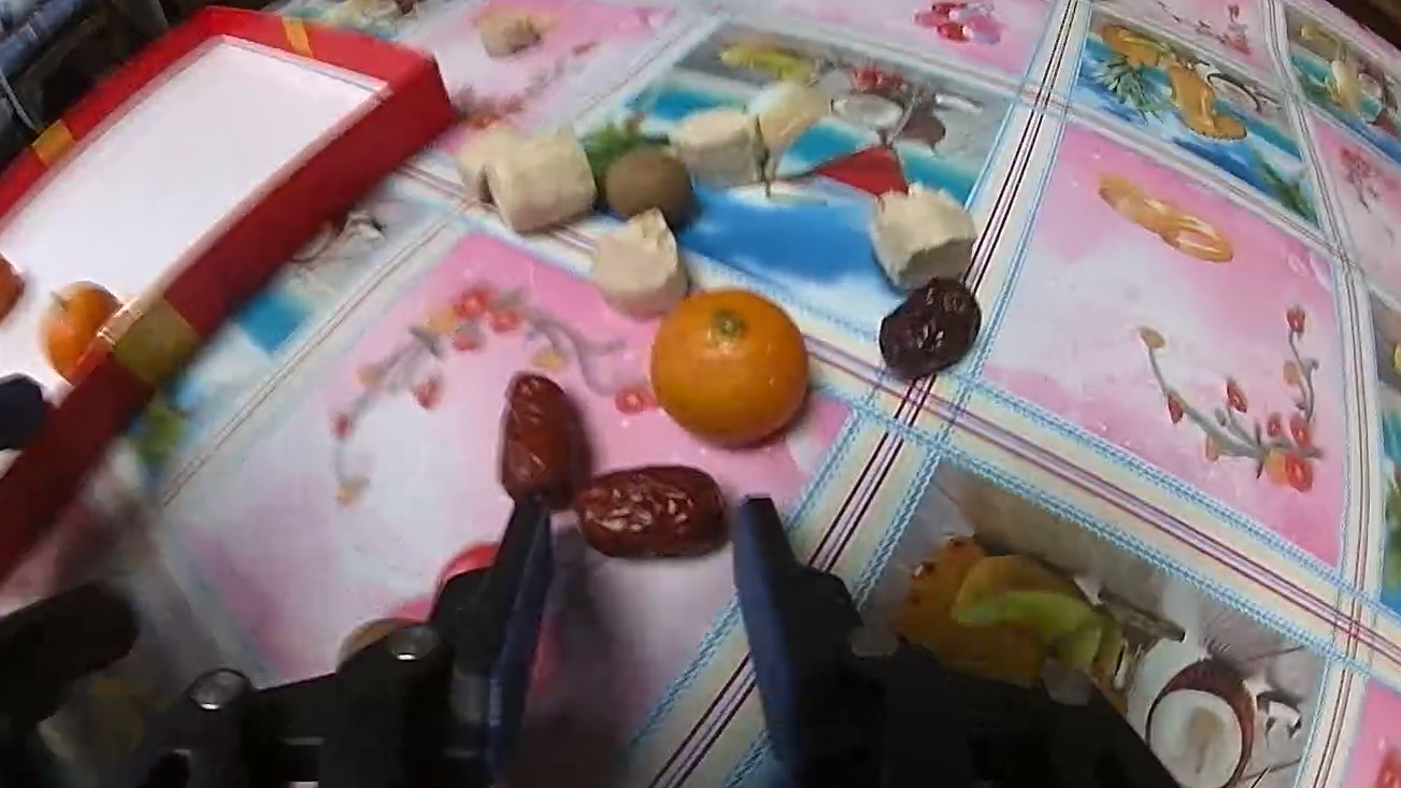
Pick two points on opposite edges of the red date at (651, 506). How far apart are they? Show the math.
Real span ≈ 1.8 cm
Endpoints: (651, 464), (651, 559)
Apparent span = 559 - 464 = 95 px
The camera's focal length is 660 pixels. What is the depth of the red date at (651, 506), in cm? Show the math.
Depth = focal length · real span / apparent span = 660 · 1.8 / 95 = 12.5 cm
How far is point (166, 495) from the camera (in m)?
0.150
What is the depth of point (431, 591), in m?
0.128
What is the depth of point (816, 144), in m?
0.199
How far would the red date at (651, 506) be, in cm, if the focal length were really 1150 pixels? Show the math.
Depth = focal length · real span / apparent span = 1150 · 1.8 / 95 = 21.8 cm
